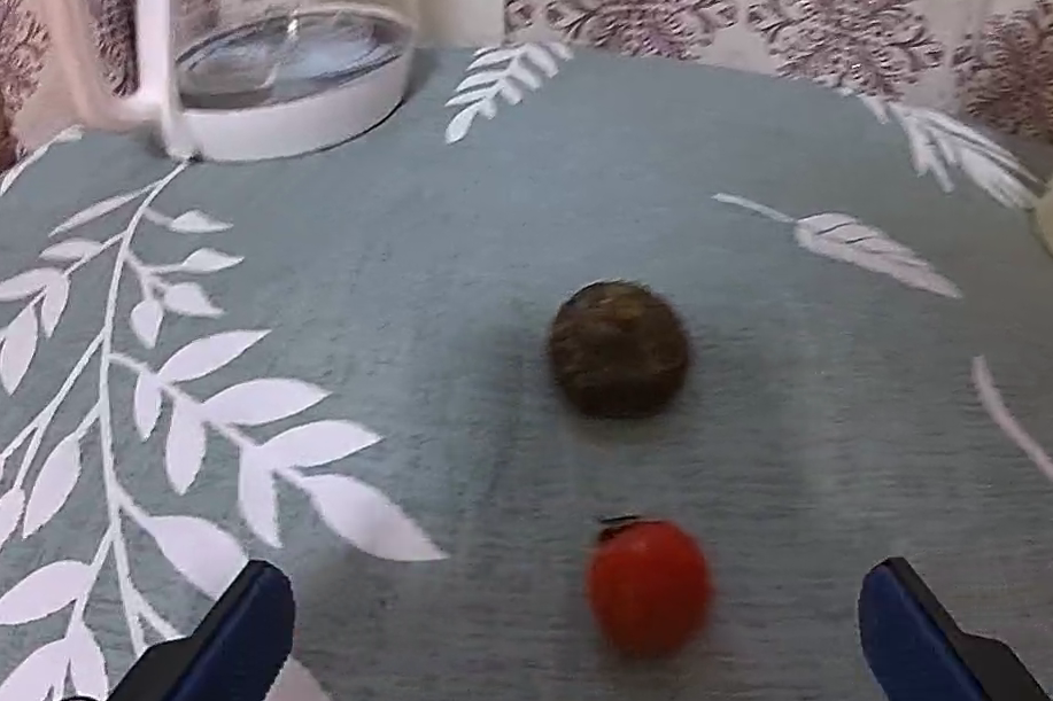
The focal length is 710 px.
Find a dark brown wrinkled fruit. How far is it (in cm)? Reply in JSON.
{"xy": [619, 351], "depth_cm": 19.6}
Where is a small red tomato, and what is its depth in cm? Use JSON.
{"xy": [650, 579], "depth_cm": 14.2}
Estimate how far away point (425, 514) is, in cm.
17.5
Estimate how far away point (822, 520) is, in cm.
18.1
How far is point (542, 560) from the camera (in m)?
0.169
